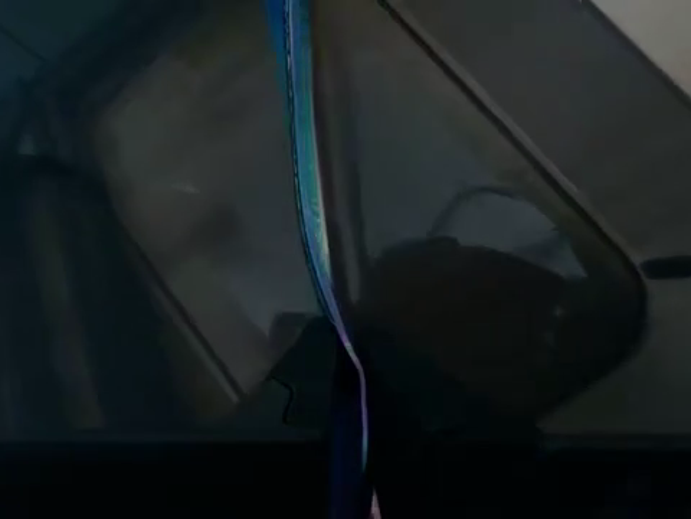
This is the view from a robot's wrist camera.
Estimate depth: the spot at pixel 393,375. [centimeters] 7.7 centimeters.
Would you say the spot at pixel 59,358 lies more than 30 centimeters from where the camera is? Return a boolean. False
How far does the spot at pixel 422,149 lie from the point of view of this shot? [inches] 6.7 inches.
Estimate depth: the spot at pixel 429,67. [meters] 0.177 meters.
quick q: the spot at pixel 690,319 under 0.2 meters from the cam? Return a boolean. True
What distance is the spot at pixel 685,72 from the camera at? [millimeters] 152 millimeters.
